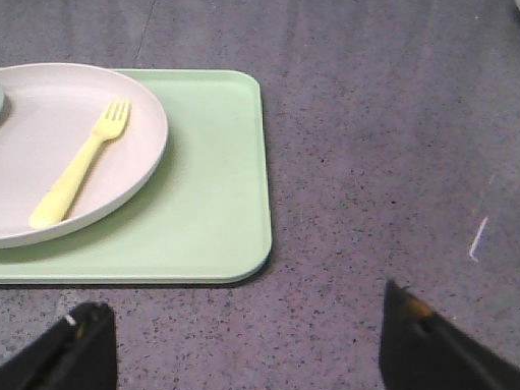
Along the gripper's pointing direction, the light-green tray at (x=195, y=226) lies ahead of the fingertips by 0.235 m.
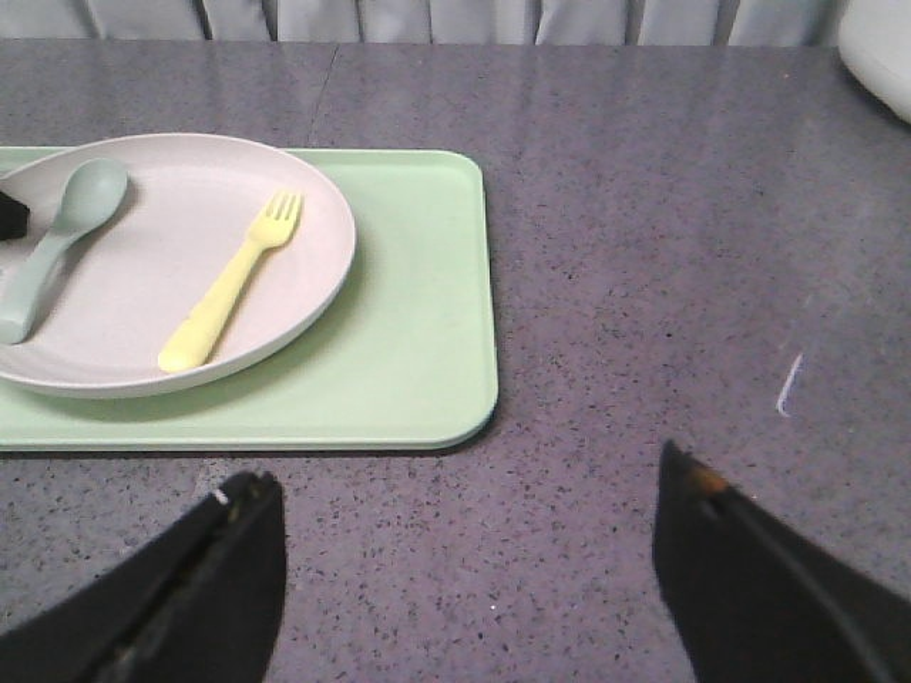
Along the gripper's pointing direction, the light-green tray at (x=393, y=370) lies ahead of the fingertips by 0.233 m.
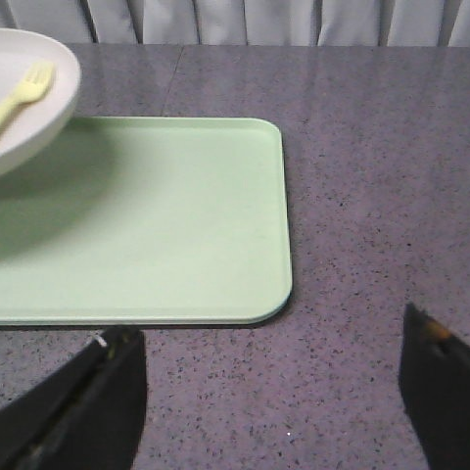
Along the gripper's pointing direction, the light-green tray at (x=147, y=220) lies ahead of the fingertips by 0.281 m.
